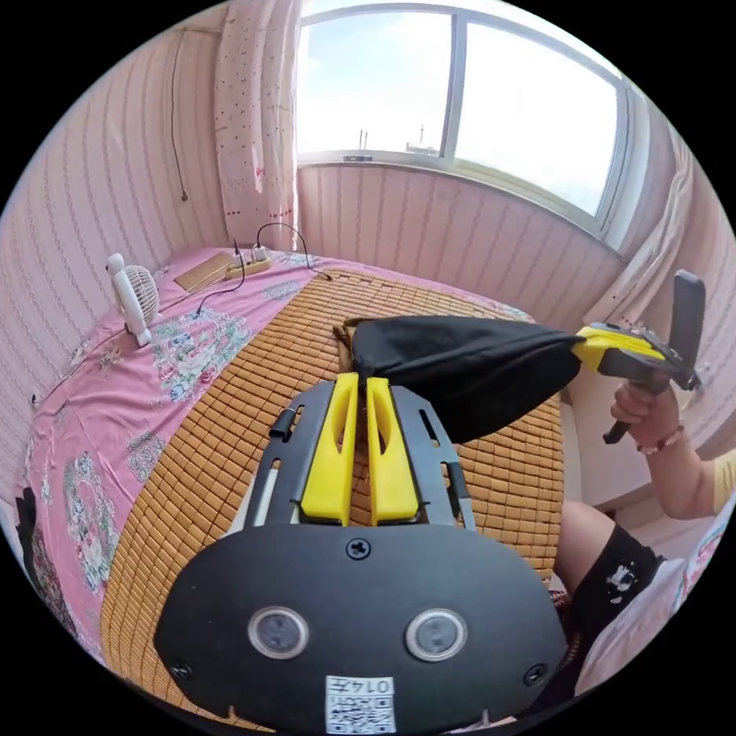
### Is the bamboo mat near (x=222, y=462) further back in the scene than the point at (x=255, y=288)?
Nope.

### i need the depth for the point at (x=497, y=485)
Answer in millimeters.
325 mm.

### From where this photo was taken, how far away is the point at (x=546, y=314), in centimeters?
106.2 cm.

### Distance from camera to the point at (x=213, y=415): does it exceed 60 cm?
Nope.

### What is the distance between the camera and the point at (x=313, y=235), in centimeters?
124.6 cm.

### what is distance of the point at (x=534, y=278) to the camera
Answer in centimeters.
95.0 cm.

